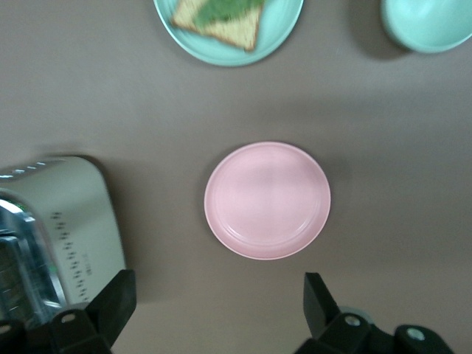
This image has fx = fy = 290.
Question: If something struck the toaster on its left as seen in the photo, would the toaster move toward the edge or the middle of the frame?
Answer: The middle

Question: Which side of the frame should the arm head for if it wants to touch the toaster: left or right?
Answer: Left

